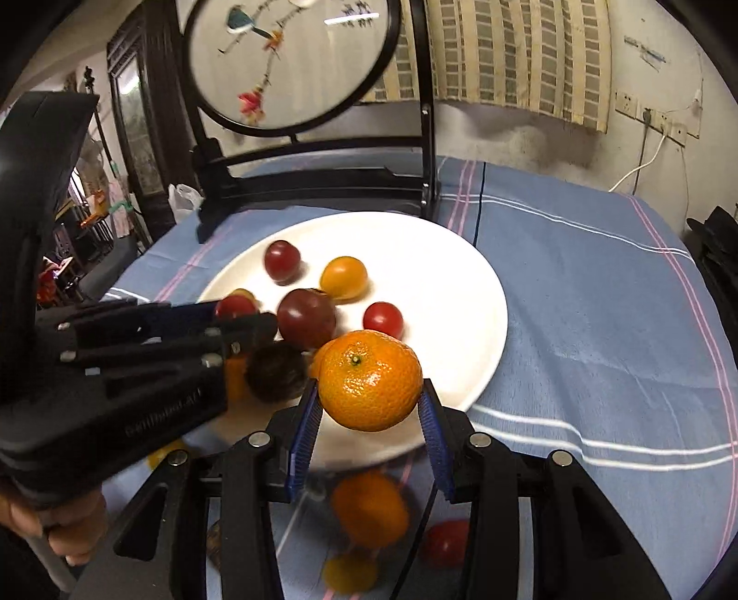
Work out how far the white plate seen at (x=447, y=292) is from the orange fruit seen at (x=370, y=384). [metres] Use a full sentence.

The real-world distance between the white plate seen at (x=447, y=292) and the orange fruit seen at (x=370, y=384) is approximately 0.153 m.

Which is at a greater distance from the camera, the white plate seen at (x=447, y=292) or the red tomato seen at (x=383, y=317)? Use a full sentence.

As for the white plate seen at (x=447, y=292) and the red tomato seen at (x=383, y=317), the farther away is the white plate.

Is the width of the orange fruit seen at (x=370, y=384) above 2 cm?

yes

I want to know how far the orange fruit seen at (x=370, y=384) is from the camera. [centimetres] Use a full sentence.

Measured from the camera, the orange fruit seen at (x=370, y=384) is 9.9 cm away.

